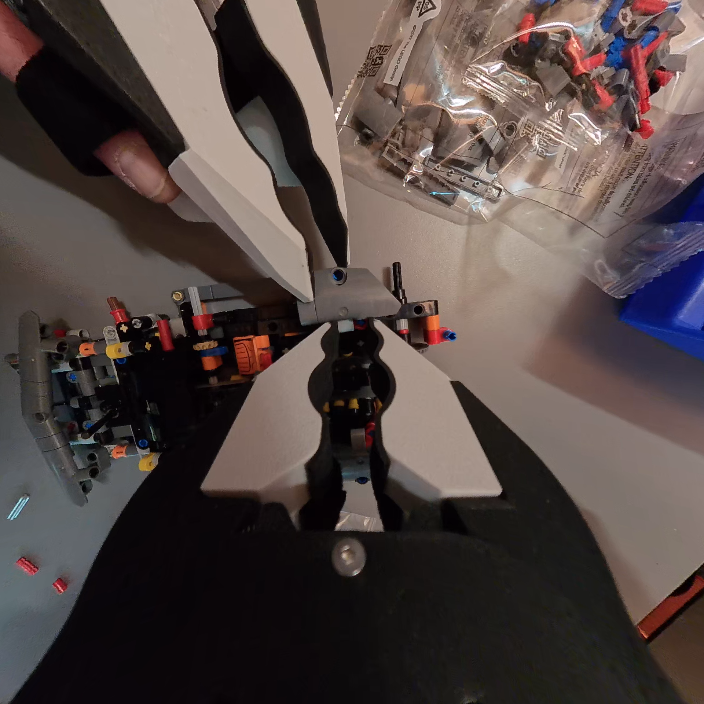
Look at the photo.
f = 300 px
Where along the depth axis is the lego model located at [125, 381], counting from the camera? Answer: About 0.159 m from the camera.
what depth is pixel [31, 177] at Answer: Close to 0.171 m.
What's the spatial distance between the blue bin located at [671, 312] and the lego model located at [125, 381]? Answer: I'd say 0.270 m.
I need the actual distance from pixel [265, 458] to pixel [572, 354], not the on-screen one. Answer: Around 0.201 m.
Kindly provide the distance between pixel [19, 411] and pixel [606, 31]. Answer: Roughly 0.401 m.
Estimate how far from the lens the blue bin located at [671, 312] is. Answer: Maybe 0.134 m.
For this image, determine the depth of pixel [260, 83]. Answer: 0.106 m from the camera.
